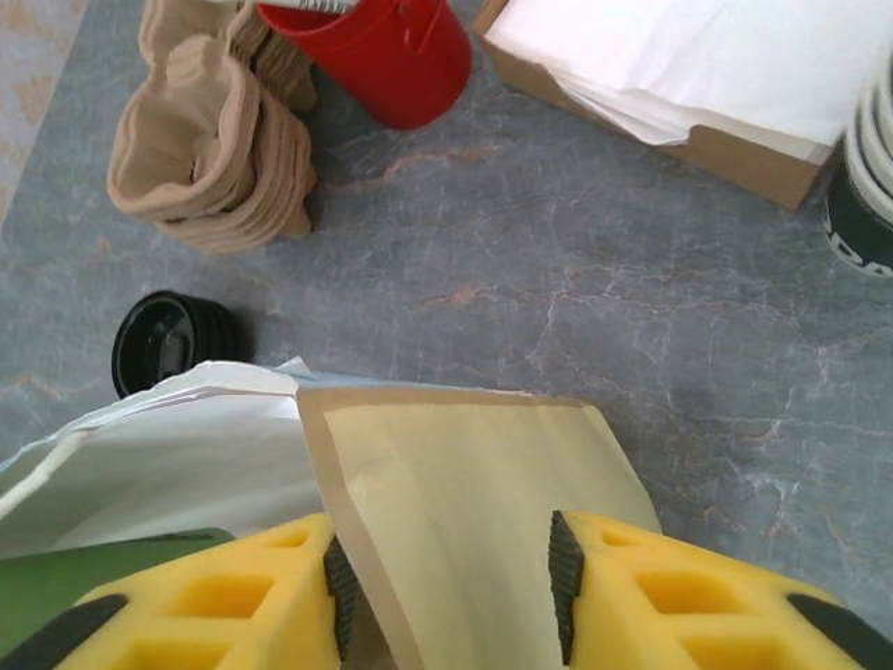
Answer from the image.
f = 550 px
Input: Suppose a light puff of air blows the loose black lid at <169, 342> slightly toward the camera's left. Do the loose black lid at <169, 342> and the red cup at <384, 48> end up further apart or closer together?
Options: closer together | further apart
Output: further apart
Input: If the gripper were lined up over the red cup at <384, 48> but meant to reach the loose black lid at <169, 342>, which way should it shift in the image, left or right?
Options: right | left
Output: left
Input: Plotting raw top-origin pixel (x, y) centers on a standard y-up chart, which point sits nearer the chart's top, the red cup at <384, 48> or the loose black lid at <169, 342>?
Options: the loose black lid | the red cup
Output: the loose black lid
